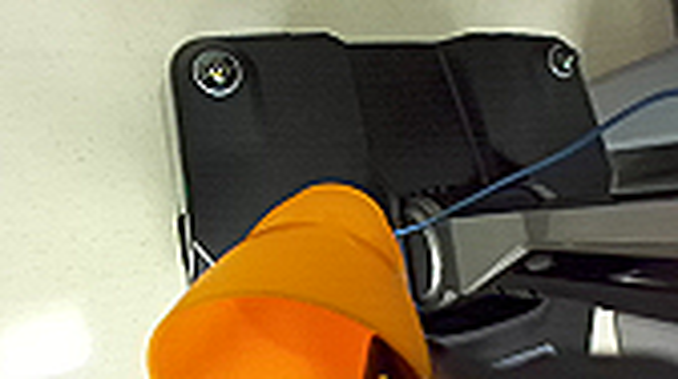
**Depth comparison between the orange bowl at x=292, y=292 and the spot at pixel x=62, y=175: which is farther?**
The more distant is the spot at pixel x=62, y=175.

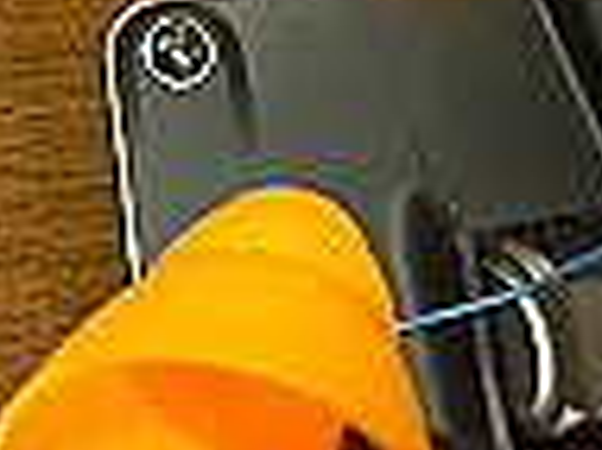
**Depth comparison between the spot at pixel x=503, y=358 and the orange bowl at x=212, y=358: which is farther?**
The more distant is the spot at pixel x=503, y=358.

